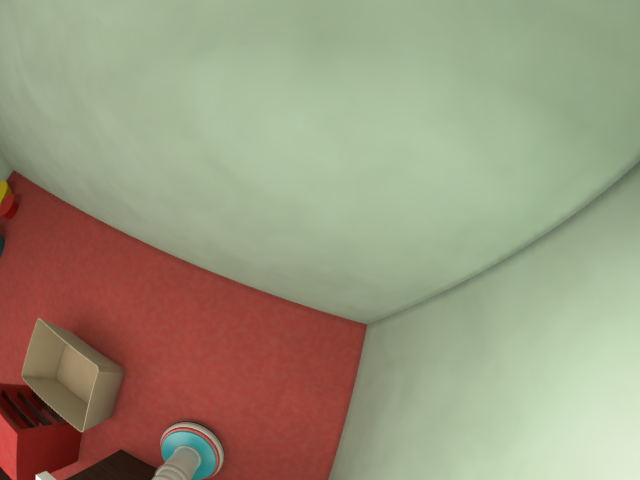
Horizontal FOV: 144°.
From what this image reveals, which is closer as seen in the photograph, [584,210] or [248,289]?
[584,210]

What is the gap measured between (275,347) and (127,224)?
1320 mm

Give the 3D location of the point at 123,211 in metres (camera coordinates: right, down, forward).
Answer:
(-1.210, -0.175, 1.234)

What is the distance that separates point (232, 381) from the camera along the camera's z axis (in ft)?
4.474

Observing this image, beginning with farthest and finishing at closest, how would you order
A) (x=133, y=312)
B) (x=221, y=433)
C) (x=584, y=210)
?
(x=133, y=312)
(x=221, y=433)
(x=584, y=210)

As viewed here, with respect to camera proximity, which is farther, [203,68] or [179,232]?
[179,232]

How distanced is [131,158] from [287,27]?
81.0 cm

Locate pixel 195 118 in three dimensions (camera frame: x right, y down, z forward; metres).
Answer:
(-0.333, -0.325, 0.571)

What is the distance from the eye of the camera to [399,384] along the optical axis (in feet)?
3.486

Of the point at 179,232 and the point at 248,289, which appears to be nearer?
the point at 179,232

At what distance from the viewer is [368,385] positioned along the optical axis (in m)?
1.352

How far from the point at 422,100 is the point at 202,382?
1740mm

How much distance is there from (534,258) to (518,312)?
175 mm

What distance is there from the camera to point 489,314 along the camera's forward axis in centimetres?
71.7

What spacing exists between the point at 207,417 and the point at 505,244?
5.837 ft

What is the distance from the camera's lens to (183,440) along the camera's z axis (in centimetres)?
97.1

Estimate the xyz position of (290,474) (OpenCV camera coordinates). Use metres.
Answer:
(-0.190, 1.512, 1.138)

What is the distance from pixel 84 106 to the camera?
556 millimetres

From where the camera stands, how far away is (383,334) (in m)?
1.462

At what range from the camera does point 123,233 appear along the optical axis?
1.574m

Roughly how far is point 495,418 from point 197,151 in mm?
1203

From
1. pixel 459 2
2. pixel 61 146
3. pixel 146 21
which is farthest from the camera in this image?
pixel 61 146

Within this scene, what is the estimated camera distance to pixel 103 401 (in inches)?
34.82
